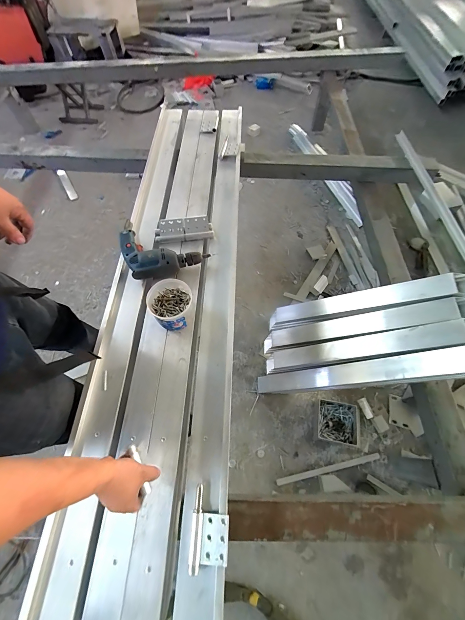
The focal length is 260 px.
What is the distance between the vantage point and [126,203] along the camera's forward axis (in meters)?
1.73

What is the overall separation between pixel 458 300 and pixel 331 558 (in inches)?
38.88

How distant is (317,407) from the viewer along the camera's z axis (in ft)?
3.76

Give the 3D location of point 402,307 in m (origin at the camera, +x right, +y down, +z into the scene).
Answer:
(0.572, -0.010, 0.881)

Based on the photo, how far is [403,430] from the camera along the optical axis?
110.4 centimetres

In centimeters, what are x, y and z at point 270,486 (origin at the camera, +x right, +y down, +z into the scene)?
(15.0, 68.8, 101.7)

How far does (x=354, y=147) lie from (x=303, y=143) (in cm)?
58.2

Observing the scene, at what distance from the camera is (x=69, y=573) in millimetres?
503

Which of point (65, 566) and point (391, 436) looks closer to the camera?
point (65, 566)

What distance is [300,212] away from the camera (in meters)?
1.68

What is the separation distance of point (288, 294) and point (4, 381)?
3.941 ft

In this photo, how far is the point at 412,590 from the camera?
35.00 inches

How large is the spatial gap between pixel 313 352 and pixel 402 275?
0.48m

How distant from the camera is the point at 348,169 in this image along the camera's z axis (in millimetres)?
1256

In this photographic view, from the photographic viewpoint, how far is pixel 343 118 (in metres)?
1.54

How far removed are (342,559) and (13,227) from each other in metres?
1.39

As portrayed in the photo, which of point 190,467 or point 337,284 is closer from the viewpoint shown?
point 190,467

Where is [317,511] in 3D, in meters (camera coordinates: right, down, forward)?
(0.202, 0.482, 0.625)

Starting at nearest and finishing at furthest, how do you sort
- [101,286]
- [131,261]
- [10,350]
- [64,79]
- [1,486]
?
[1,486] → [10,350] → [131,261] → [101,286] → [64,79]

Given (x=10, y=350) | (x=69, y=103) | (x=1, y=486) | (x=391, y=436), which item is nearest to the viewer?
(x=1, y=486)

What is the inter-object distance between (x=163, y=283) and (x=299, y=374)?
67.1 centimetres

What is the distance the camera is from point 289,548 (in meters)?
0.94
